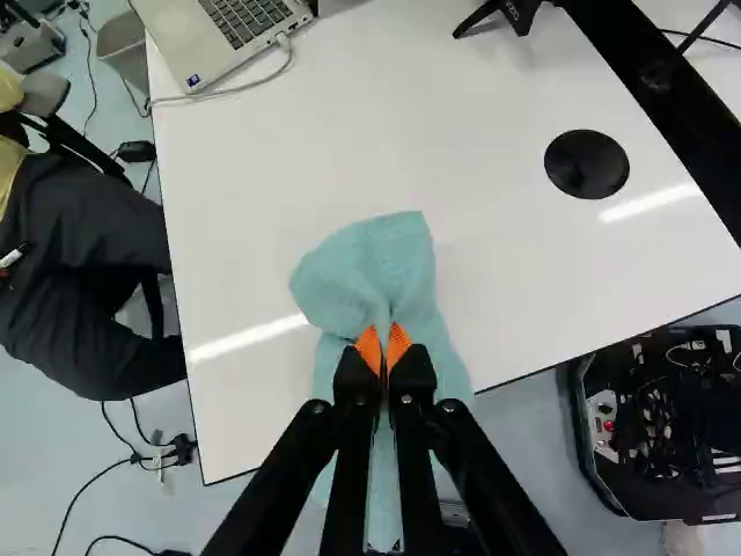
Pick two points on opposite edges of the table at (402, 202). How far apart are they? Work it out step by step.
Real span: about 58.8 cm
Edge pixels: (175, 281), (647, 119)
Apparent span = sqrt((647 - 175)^2 + (281 - 119)^2) = 499 px
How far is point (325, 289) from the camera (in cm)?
21.2
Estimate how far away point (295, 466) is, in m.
0.10
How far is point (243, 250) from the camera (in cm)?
33.0
